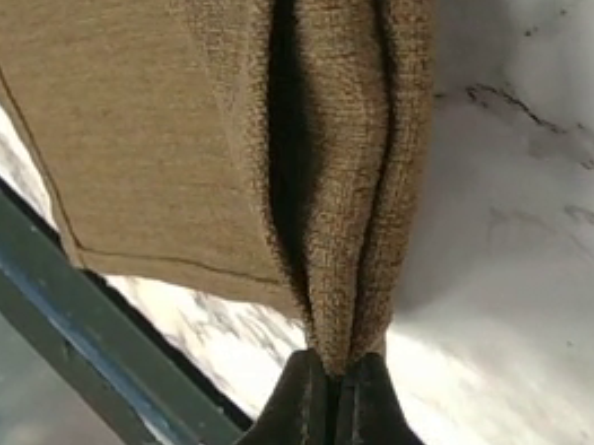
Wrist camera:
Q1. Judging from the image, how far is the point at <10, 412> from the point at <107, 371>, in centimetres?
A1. That's roughly 27.0 cm.

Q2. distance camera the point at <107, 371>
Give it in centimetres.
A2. I'd say 42.1 cm.

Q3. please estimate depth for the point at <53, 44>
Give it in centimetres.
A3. That's 25.7 cm.

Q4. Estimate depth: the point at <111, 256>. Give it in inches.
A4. Its depth is about 11.9 in.

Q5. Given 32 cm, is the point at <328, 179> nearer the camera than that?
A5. yes

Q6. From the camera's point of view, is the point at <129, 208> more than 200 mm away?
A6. yes

